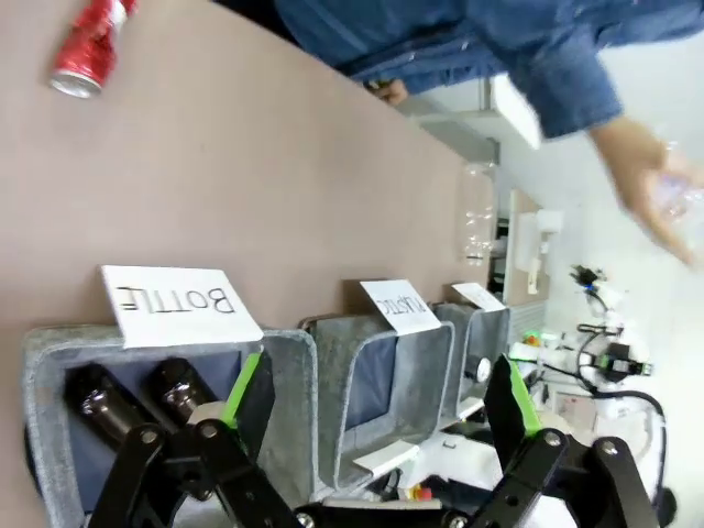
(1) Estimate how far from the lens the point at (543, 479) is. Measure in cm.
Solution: 8 centimetres
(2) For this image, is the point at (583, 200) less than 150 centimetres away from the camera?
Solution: no
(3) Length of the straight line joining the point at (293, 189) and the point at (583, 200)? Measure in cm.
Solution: 295 centimetres
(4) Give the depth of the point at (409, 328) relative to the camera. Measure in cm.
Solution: 55 centimetres
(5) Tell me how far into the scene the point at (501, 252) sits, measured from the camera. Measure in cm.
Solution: 200 centimetres
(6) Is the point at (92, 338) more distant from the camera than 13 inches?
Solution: no
